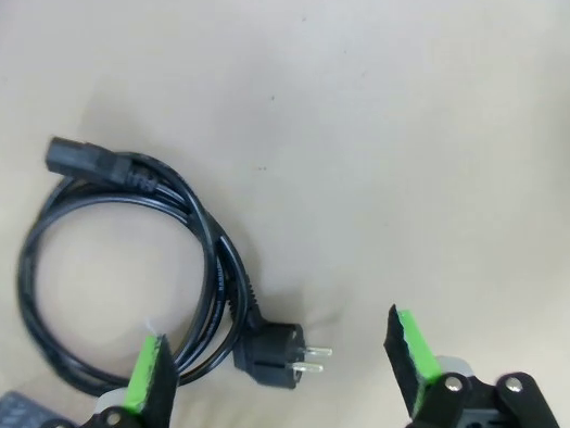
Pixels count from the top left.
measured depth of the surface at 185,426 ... 24.4 cm.
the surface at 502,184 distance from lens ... 20.8 cm.
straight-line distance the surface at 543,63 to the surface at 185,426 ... 33.7 cm.
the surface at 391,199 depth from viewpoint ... 21.1 cm.
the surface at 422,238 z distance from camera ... 21.5 cm.
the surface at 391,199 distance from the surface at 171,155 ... 12.3 cm.
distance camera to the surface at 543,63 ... 19.2 cm.
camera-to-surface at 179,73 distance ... 19.9 cm.
